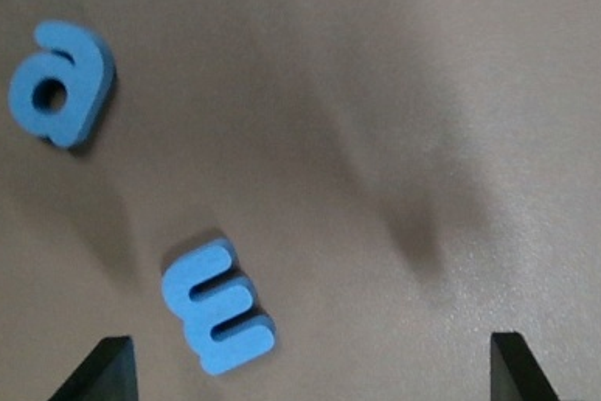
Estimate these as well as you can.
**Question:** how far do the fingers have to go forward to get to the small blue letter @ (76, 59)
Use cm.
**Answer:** 1.6

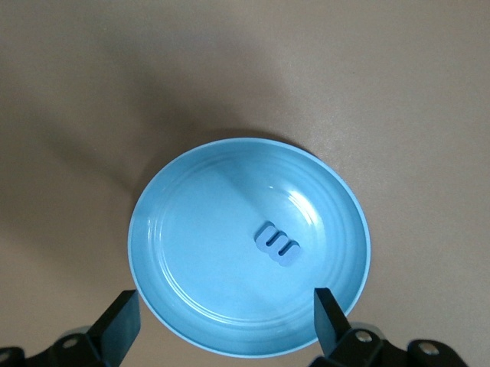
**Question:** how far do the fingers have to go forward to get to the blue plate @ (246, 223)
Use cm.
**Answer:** 9.0

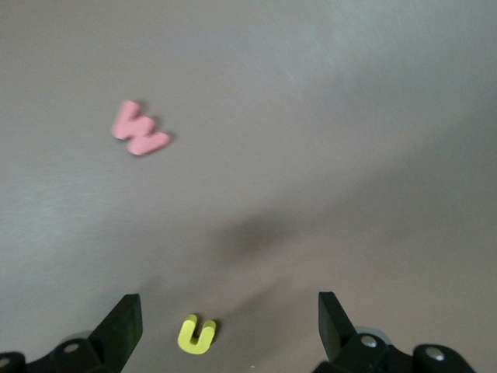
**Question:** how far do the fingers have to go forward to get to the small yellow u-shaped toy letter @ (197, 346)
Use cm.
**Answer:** 4.4

